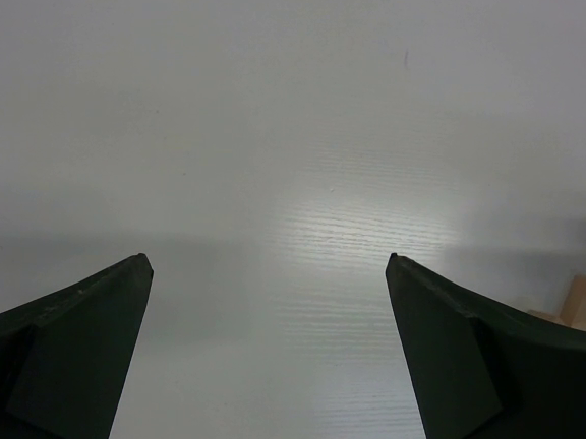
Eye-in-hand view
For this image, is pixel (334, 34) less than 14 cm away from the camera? nope
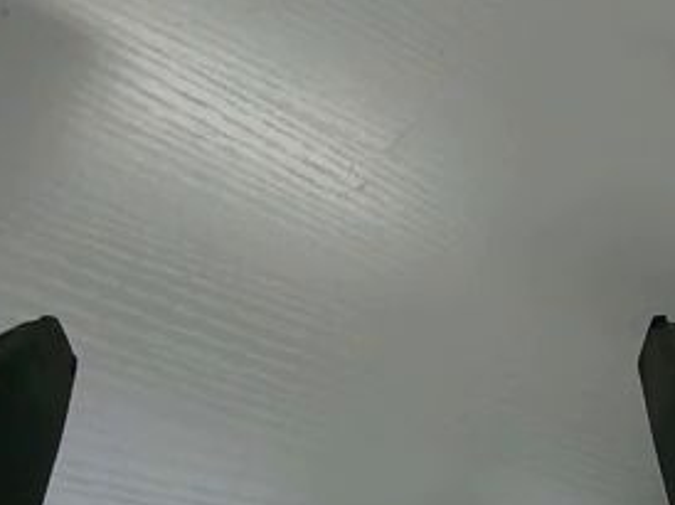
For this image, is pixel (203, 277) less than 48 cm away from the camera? yep
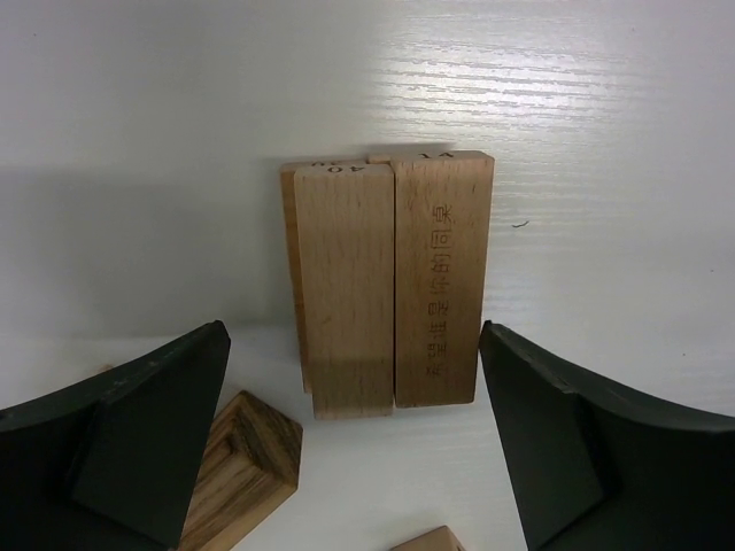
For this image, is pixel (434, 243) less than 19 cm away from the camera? yep
